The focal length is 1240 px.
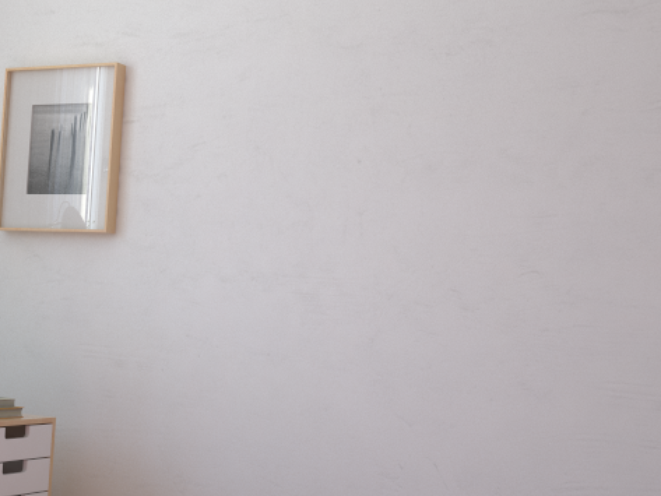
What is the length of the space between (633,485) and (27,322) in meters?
1.91

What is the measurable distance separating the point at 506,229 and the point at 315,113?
0.66 metres

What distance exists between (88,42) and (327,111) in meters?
0.87

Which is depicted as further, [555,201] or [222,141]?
[222,141]

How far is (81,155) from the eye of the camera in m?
3.80

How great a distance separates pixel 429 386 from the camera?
333 centimetres

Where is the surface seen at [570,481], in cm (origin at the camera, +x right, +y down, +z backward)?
(60, 59, -316)

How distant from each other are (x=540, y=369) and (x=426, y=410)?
32 centimetres

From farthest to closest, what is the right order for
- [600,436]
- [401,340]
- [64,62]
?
1. [64,62]
2. [401,340]
3. [600,436]

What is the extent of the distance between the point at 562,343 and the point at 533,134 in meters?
0.55

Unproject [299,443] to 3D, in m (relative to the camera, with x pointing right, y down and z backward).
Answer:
(-0.09, 0.55, -3.47)

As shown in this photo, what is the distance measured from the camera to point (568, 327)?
3.20 metres

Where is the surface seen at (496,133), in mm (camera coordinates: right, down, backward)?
(438, -303, -3314)

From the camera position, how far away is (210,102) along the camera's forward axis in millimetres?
3678

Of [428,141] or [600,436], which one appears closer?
[600,436]

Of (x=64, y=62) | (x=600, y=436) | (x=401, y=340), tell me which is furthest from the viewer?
(x=64, y=62)

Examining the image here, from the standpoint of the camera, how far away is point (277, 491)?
3.49 meters

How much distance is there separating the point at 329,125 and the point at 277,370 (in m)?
0.71

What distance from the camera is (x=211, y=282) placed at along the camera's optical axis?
11.9 ft

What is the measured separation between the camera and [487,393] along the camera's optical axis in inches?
129

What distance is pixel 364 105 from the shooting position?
3.48m

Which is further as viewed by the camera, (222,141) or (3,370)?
(3,370)

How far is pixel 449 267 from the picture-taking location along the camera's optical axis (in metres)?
3.34
